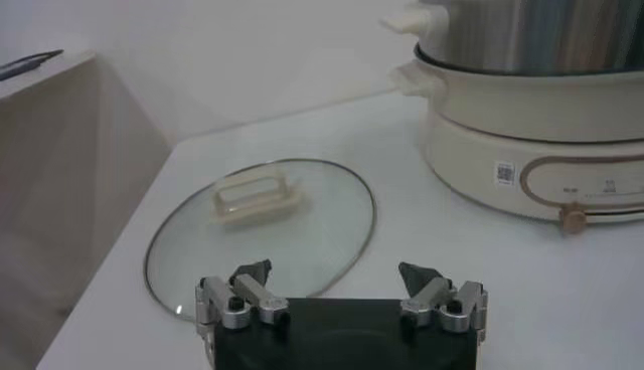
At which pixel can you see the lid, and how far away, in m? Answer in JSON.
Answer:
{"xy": [260, 233], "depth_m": 0.392}

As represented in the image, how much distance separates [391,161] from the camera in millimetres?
470

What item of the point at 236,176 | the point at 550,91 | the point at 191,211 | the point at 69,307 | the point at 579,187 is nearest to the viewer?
the point at 550,91

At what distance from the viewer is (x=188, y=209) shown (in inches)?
18.21

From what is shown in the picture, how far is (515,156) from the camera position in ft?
0.976

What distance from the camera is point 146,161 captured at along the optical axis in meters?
0.724

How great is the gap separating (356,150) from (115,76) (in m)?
0.488

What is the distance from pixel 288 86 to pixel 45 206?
629 mm

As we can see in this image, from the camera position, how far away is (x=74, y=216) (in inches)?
30.69

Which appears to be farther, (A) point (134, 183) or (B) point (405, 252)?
(A) point (134, 183)

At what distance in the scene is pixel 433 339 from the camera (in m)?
0.134

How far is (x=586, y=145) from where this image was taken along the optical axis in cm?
26.5

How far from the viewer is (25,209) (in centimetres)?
75.5

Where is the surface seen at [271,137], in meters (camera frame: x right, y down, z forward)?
(-0.098, -0.092, 0.619)

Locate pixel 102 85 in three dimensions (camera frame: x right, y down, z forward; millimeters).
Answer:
(-427, -193, 632)

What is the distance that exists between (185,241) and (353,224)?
0.683 feet

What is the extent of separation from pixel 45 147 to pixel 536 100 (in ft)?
2.828

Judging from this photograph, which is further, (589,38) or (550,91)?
(550,91)
